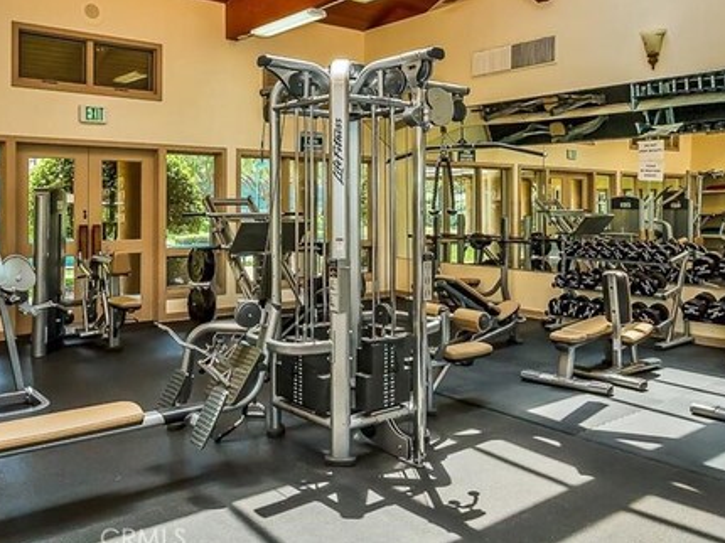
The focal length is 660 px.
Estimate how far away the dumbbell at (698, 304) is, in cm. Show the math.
Edges: (705, 291), (689, 320)
True size ≈ 30.9 cm
Size in the image = √((705 - 689)² + (320 - 291)²) = 33 px
Depth = focal length × true size / size in the image = 660 × 30.9 / 33 = 618.0 cm
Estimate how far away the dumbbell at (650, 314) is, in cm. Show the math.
Edges: (632, 312), (669, 314)
True size ≈ 36.1 cm
Size in the image = √((669 - 632)² + (314 - 312)²) = 37 px
Depth = focal length × true size / size in the image = 660 × 36.1 / 37 = 643.9 cm
